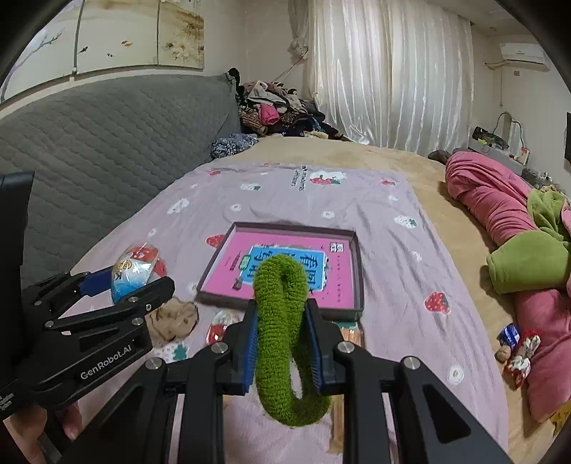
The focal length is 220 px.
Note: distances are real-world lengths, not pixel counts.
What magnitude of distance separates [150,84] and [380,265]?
1.168 meters

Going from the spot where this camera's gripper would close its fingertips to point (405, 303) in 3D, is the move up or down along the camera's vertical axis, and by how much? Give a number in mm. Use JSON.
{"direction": "down", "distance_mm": 69}

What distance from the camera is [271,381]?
90 mm

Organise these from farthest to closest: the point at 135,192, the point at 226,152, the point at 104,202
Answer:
the point at 226,152
the point at 135,192
the point at 104,202

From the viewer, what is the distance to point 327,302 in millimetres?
392

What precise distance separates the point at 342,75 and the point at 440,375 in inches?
102.85

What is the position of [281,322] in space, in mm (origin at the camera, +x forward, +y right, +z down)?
(105, -4, 37)

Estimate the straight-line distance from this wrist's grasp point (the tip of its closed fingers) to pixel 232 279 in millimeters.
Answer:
330

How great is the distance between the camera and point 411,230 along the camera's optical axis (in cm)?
51.8

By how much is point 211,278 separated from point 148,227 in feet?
1.065

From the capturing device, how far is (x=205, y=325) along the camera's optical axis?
35.4cm

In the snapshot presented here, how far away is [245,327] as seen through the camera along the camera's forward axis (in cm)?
9.2

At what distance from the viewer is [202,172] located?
890 mm

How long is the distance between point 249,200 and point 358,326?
0.507 meters

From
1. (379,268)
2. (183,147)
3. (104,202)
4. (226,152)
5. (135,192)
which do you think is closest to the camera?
(379,268)

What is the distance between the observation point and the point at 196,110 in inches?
40.19

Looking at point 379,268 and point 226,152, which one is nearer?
point 379,268

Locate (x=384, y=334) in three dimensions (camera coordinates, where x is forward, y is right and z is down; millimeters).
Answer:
(327, 163, 147)

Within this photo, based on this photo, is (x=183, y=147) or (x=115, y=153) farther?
(x=183, y=147)

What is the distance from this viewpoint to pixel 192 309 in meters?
0.363

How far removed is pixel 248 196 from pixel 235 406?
60.6 cm

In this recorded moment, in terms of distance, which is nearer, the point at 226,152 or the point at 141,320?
the point at 141,320

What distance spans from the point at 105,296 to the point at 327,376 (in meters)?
0.507

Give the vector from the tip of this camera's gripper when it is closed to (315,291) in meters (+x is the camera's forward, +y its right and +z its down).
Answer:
(0.287, 0.051, 0.048)

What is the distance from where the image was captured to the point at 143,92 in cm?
62.6

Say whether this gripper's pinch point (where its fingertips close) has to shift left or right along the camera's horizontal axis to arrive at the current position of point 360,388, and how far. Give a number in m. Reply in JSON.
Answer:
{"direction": "right", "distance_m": 0.021}

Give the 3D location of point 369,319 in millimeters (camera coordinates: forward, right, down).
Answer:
(354, 142, 127)
